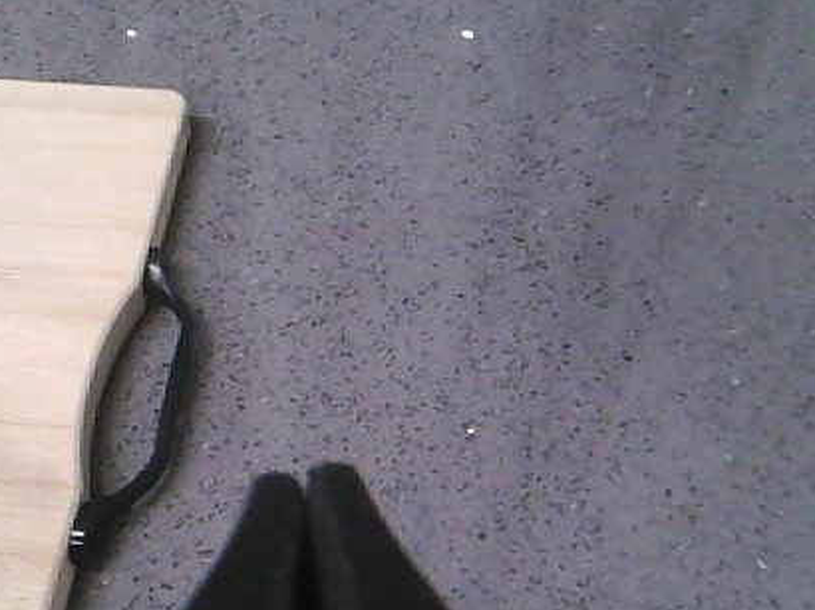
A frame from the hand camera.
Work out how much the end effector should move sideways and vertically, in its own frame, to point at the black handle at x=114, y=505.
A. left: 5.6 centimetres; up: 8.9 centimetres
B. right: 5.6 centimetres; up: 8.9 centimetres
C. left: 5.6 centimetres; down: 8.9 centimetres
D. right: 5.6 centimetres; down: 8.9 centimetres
C.
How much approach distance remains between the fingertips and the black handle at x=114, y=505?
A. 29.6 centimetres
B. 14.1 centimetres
B.
